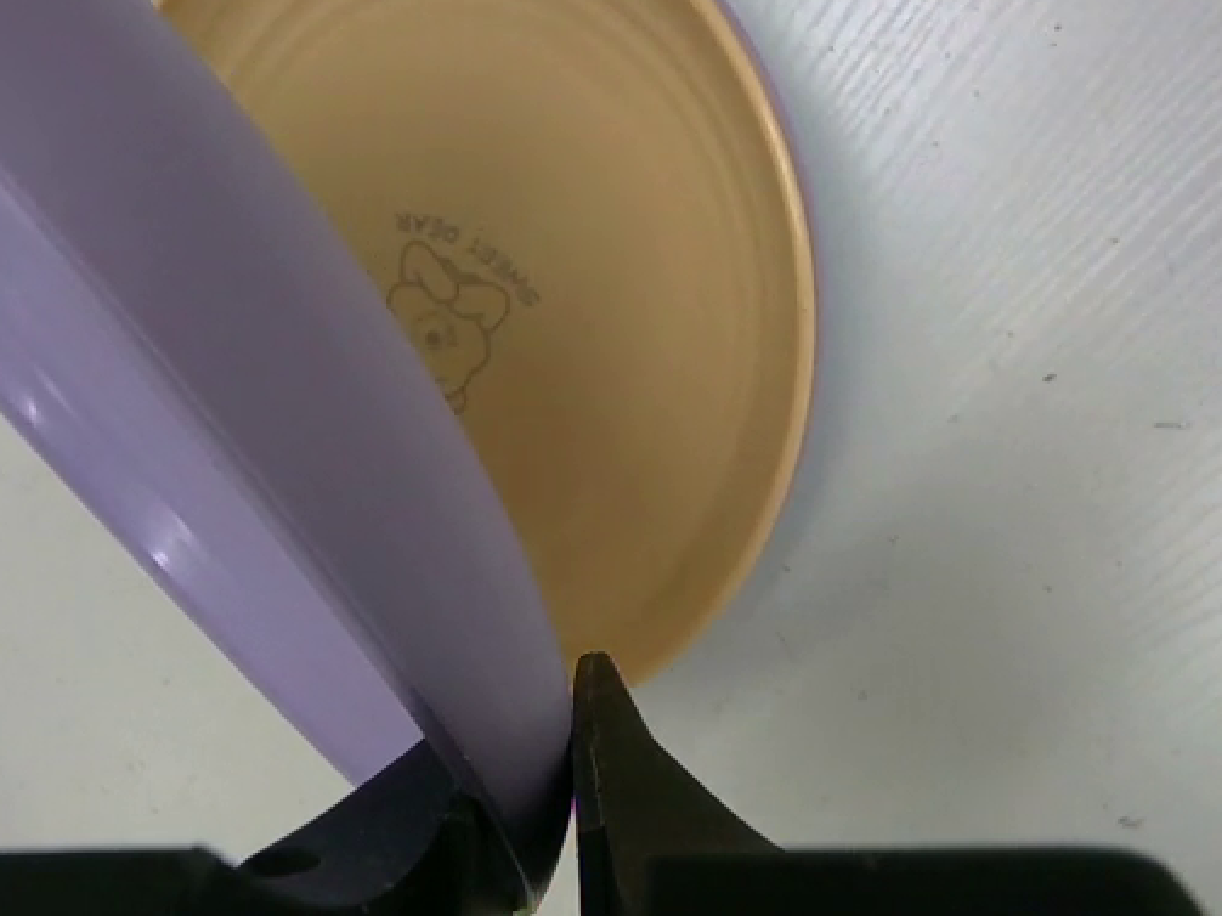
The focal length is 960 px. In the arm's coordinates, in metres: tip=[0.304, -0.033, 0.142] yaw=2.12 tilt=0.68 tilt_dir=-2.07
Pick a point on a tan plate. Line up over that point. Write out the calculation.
Tan plate: pixel (540, 142)
Going straight down, the gripper lands at: (706, 527)
Gap right in the picture ≈ -0.044 m
Gap up in the picture ≈ 0.088 m
Picture right, in the arm's axes = (cos(yaw), sin(yaw)) = (cos(2.12), sin(2.12)) = (-0.522, 0.853)
Picture up, in the arm's axes = (-sin(yaw), cos(yaw)) = (-0.853, -0.522)
Move = gap right × picture right + gap up × picture up = -0.044 × (-0.522, 0.853) + 0.088 × (-0.853, -0.522) = (-0.052, -0.083) m
Goal = tip + move = (0.304, -0.033) + (-0.052, -0.083) = (0.252, -0.116) m
Distance to move = √((-0.052)² + (-0.083)²) = 0.098 m
Lined up already (within 0.02 m)? 0.098 ≥ 0.02, so no
